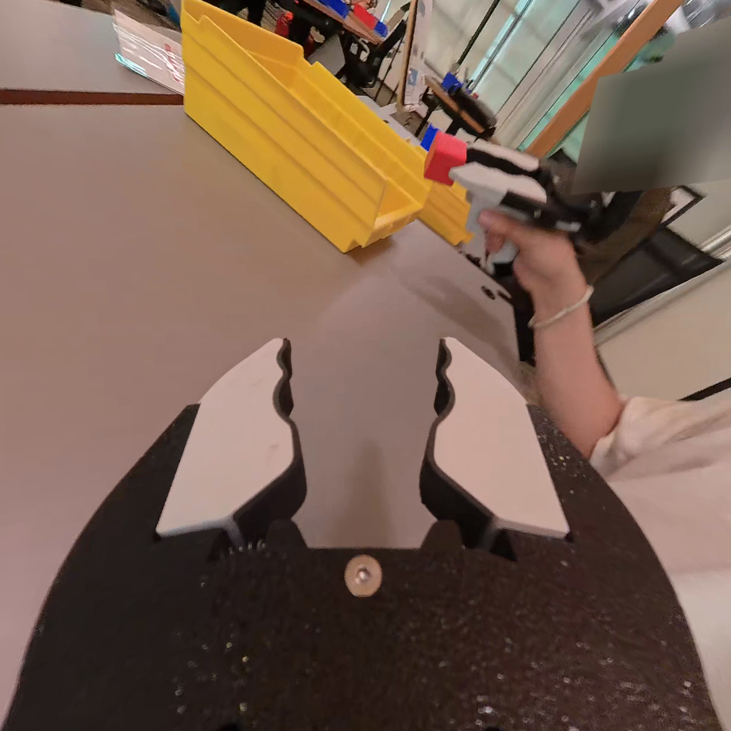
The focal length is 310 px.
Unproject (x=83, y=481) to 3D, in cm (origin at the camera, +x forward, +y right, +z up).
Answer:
(14.6, -13.5, -5.6)

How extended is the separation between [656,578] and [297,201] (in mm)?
423

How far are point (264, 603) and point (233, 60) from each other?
0.459 metres

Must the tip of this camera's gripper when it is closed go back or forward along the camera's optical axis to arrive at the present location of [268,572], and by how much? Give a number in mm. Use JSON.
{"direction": "back", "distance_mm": 94}

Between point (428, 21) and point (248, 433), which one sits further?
point (428, 21)

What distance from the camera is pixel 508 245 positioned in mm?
351

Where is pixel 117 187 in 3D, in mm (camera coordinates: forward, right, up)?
(259, -210, 150)

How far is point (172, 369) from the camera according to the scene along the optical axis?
0.648 feet

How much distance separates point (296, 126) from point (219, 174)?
10.2cm

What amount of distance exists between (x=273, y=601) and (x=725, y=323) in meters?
3.845

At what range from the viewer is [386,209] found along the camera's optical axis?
20.31 inches

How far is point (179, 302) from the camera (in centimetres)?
22.8

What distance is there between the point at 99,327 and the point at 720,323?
12.799ft

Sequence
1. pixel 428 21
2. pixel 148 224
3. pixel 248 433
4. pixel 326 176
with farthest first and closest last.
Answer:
pixel 428 21, pixel 326 176, pixel 148 224, pixel 248 433

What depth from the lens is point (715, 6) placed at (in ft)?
9.517

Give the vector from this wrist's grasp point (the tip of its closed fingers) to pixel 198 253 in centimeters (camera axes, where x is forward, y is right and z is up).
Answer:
(12.2, -14.4, 8.6)

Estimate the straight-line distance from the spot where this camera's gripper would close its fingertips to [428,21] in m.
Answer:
1.282

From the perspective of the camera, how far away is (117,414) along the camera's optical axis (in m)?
0.169

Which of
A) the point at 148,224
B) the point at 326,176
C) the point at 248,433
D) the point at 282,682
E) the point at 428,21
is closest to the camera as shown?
the point at 282,682

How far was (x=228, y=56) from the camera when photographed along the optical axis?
0.317m

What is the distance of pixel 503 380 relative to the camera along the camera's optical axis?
0.324 ft

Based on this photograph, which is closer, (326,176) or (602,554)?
(602,554)

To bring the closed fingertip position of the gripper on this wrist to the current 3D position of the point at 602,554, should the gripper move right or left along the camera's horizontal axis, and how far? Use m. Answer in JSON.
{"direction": "right", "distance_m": 0.043}

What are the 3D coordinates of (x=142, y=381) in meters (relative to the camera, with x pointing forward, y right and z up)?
(0.185, -0.134, -0.010)

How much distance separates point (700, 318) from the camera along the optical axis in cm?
269.3

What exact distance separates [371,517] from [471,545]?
0.157 metres

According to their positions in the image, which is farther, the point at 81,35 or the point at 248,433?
the point at 81,35
